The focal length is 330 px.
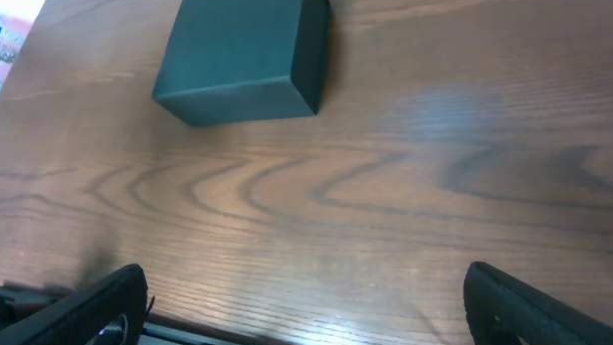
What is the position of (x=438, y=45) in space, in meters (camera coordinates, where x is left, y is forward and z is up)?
(-0.153, 0.376, 0.146)

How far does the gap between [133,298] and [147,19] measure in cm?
70.7

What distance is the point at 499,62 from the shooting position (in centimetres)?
34.2

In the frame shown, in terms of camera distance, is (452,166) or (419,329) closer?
(419,329)

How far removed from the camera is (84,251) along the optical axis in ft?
1.591

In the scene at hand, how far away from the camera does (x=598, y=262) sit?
10.18 inches

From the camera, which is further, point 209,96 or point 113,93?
point 113,93

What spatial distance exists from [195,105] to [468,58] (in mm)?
329

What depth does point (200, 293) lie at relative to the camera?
384 millimetres

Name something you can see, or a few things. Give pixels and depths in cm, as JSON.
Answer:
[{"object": "container", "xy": [242, 55], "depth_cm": 37.4}]

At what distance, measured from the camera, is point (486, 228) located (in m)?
0.295

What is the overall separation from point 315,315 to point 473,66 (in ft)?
1.016

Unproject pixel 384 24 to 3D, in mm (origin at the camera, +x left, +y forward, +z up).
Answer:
(-100, 415, 189)

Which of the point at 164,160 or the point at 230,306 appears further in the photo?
the point at 164,160

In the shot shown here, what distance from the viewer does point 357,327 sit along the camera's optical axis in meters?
0.308

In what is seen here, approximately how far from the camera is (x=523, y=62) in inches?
13.11

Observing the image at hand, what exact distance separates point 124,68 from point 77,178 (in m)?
0.223

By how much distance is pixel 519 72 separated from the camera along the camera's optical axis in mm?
331
